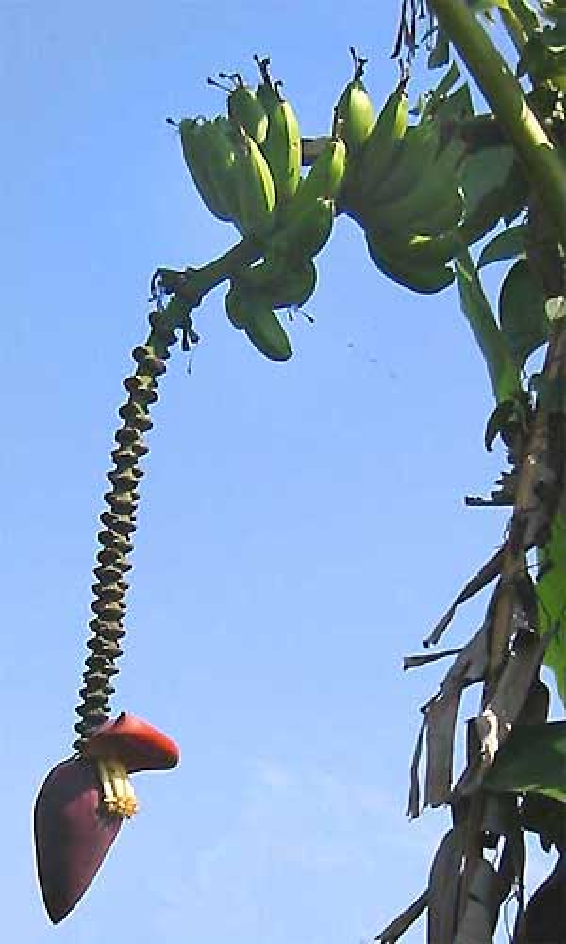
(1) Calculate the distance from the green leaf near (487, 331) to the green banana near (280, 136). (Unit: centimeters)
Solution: Best guess: 30.4 centimeters.
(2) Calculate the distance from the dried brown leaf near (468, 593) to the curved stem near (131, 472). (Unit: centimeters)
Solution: Best guess: 43.0 centimeters.
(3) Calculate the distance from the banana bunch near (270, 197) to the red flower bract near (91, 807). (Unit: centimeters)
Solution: Best guess: 72.6 centimeters.
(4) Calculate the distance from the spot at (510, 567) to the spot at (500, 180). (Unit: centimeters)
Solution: Best guess: 49.3 centimeters.
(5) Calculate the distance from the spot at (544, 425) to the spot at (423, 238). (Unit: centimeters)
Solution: Best guess: 28.6 centimeters.
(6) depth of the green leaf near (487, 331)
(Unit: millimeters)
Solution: That's 3330 millimeters.
